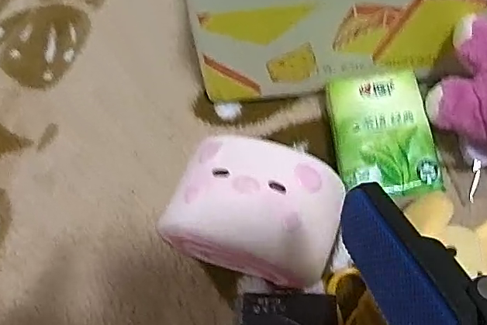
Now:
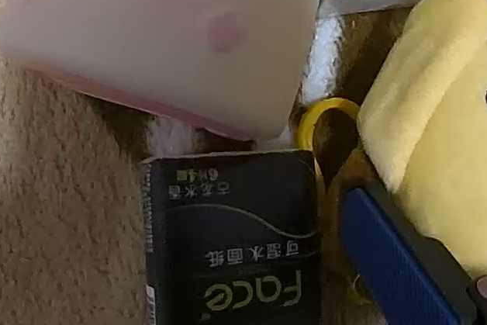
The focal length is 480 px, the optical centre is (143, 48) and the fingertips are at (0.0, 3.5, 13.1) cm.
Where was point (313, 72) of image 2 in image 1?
[339, 252]
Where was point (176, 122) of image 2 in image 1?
[256, 278]
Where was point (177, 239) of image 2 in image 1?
out of view
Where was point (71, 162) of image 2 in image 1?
[188, 300]
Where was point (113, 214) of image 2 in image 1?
out of view
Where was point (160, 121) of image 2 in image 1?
[246, 278]
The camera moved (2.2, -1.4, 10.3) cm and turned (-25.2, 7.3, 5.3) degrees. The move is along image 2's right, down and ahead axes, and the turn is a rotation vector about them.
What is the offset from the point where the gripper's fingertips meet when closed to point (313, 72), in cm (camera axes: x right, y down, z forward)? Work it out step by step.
In image 1: (339, 252)
Lens distortion: too large to triangulate
Estimated depth ≈ 14.1 cm
Right of the camera ≈ 5.3 cm
Down from the camera ≈ 0.7 cm
Offset = (right, down, depth) − fingertips = (5.3, 0.7, 14.1) − (0.0, 3.5, 13.1) = (5.3, -2.8, 1.0) cm
If I closed now, would that point be between the fingertips? no
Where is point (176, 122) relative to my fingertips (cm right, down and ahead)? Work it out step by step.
In image 1: (256, 278)
Lens distortion: too large to triangulate
Estimated depth ≈ 14.0 cm
Right of the camera = (x − centre x) × depth ÷ focal length = (176 − 143) × 14.0 ÷ 480 = 1.0 cm
Down from the camera = (y − centre y) × depth ÷ focal length = (122 − 48) × 14.0 ÷ 480 = 2.2 cm
Offset = (right, down, depth) − fingertips = (1.0, 2.2, 14.0) − (0.0, 3.5, 13.1) = (1.0, -1.3, 0.9) cm
If I closed now, would that point be between the fingertips? maybe
